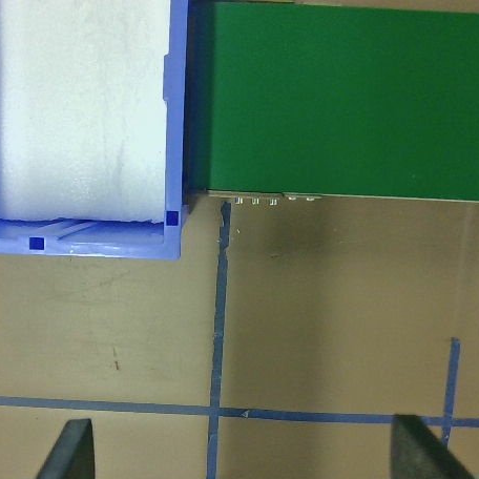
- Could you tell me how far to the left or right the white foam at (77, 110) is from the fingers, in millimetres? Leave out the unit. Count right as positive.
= -124
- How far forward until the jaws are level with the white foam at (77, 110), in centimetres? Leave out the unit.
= 29.0
